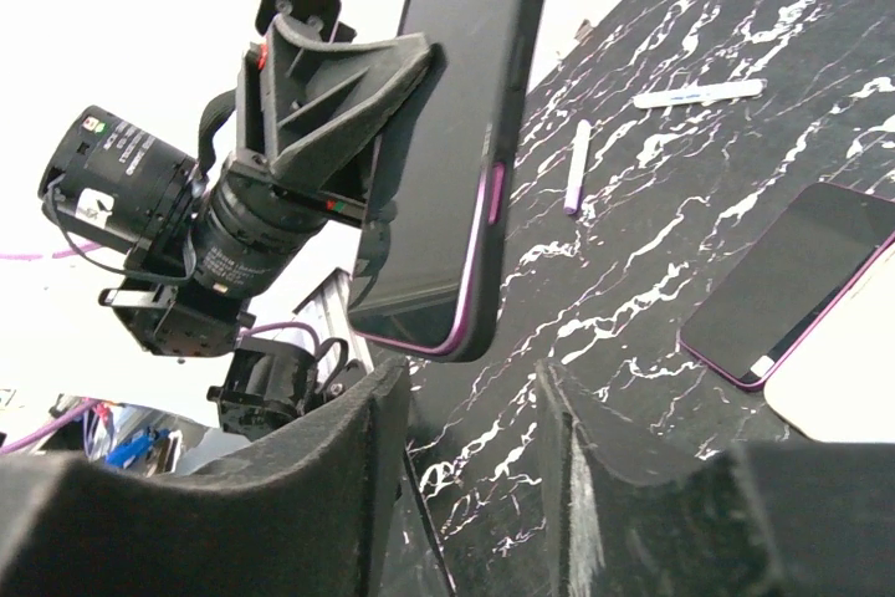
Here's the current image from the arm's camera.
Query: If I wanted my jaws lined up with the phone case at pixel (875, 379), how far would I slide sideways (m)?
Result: Close to 0.212 metres right.
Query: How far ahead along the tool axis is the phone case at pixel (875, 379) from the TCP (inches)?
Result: 2.7 inches from the fingertips.
